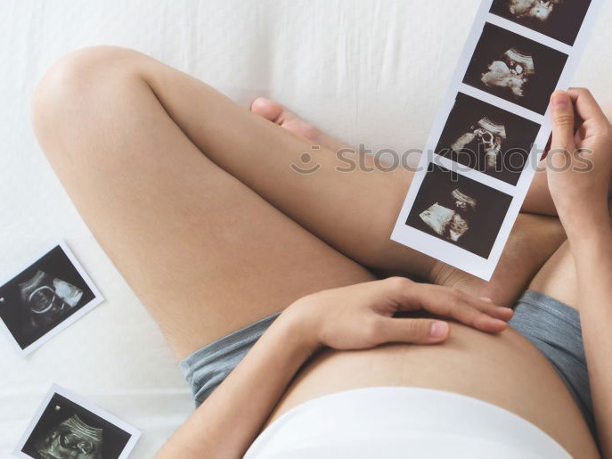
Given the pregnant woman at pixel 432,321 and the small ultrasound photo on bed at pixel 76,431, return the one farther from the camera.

The small ultrasound photo on bed lies farther out.

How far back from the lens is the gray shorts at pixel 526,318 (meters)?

Close to 0.814 meters.

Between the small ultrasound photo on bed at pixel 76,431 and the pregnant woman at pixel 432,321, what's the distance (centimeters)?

My estimate is 39.7 centimeters.

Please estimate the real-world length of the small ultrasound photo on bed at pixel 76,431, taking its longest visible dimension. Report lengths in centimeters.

About 10.2 centimeters, I think.

